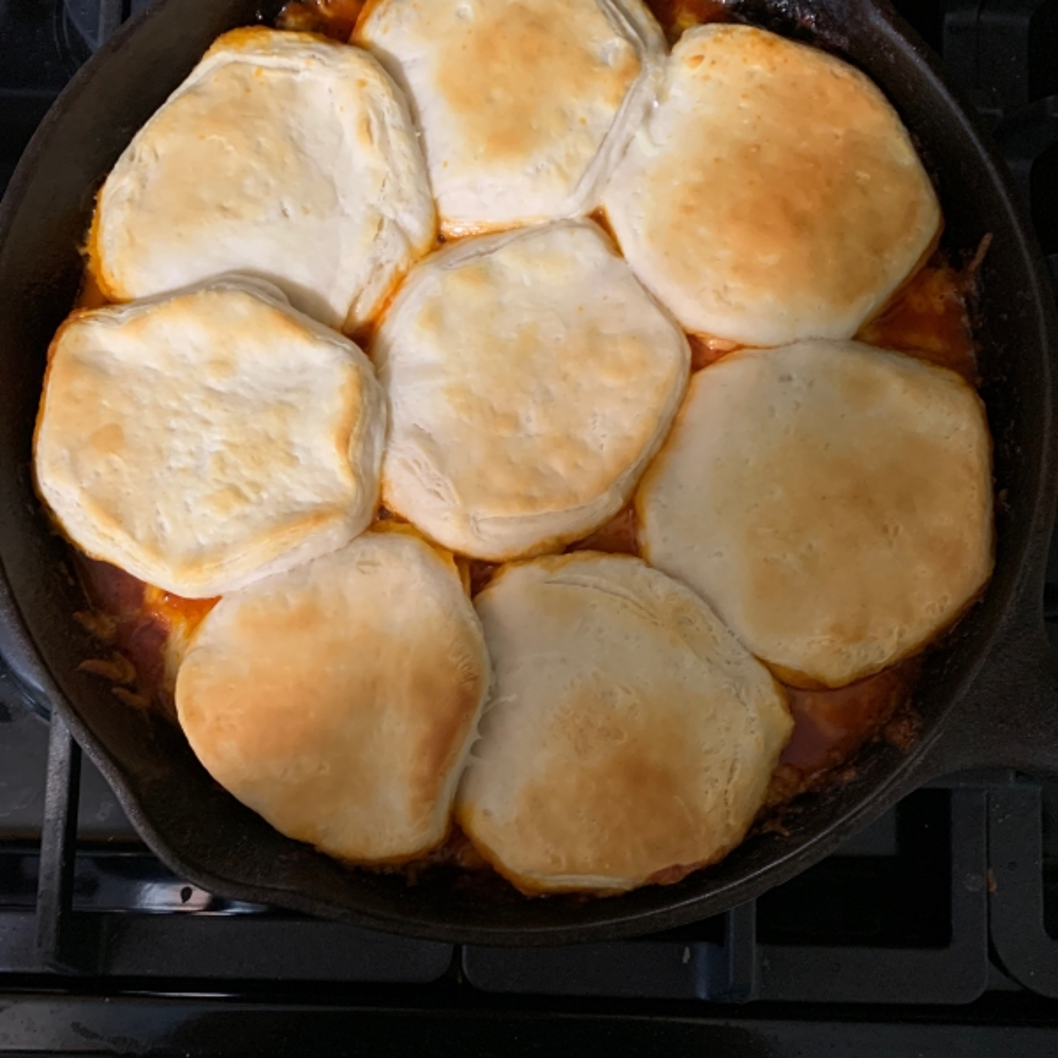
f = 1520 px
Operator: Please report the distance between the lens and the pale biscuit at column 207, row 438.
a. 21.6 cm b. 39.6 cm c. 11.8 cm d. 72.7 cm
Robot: b
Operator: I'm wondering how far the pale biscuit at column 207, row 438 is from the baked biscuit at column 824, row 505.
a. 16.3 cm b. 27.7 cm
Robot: a
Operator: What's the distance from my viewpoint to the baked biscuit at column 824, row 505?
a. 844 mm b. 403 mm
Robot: b
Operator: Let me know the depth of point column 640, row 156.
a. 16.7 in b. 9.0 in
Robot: a
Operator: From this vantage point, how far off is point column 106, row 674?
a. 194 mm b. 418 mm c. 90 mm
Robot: b
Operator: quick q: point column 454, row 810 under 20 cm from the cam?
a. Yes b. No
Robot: b
